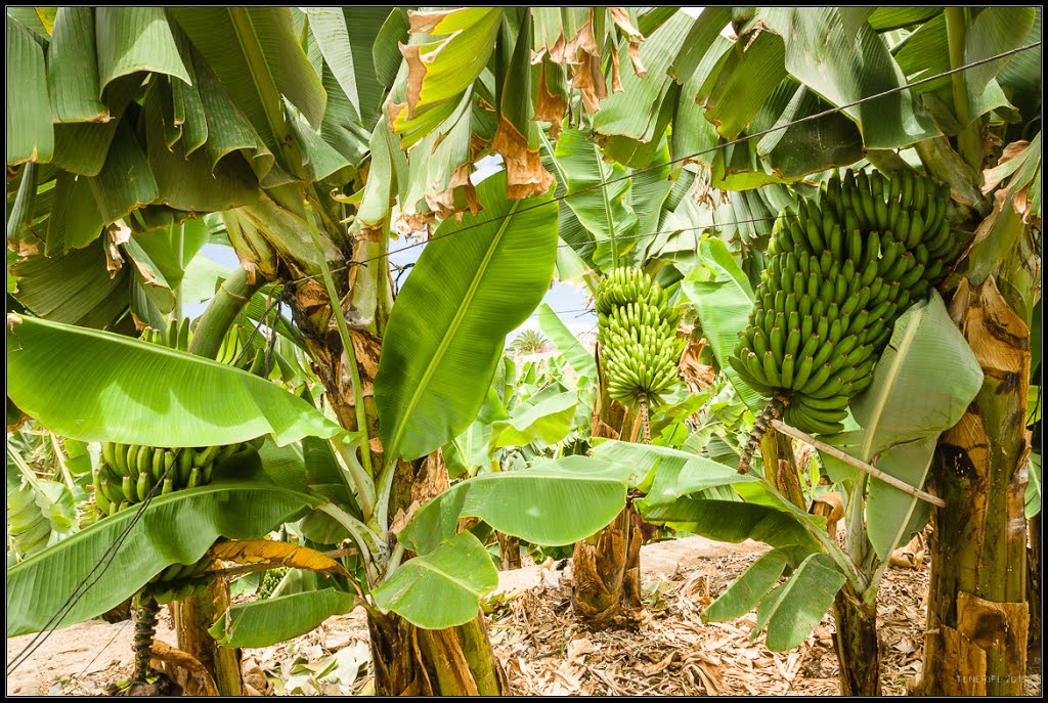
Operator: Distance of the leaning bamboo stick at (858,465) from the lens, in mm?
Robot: 2233
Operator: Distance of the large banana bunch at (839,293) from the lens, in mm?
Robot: 2170
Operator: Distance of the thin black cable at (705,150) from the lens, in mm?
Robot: 2069
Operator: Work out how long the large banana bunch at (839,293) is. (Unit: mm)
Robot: 1108
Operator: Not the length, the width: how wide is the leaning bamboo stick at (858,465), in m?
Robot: 0.022
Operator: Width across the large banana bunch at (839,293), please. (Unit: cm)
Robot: 47.6
